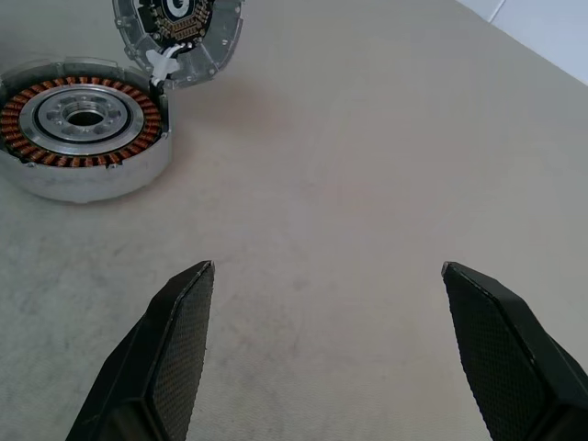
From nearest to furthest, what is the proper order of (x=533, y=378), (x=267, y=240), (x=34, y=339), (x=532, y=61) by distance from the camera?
(x=533, y=378) < (x=34, y=339) < (x=267, y=240) < (x=532, y=61)

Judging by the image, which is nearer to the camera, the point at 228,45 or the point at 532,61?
the point at 228,45

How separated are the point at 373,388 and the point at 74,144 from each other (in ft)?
0.615

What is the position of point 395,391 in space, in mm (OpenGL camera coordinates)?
(46, -77, -162)

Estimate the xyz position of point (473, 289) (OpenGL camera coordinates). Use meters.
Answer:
(0.044, -0.017, -0.087)

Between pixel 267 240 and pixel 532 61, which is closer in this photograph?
pixel 267 240

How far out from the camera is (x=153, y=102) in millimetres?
224

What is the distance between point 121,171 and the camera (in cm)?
18.2

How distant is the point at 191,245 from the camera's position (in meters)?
0.185

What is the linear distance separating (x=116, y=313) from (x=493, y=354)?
0.143 meters

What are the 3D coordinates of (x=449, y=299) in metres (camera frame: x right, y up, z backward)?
(0.044, -0.022, -0.100)

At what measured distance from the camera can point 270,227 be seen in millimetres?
204

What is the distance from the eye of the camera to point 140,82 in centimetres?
22.3

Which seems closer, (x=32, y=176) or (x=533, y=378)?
(x=533, y=378)

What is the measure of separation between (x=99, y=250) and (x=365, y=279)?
135 mm

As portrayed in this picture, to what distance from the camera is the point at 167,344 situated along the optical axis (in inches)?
2.76

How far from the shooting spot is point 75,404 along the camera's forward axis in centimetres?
13.3

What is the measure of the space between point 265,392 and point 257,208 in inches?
3.89

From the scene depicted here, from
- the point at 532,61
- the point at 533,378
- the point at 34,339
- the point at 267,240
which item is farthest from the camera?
the point at 532,61

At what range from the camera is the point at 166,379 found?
0.068m

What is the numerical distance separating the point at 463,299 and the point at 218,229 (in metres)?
0.132

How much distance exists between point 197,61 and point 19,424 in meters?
0.183

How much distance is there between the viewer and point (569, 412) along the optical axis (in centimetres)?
6.0
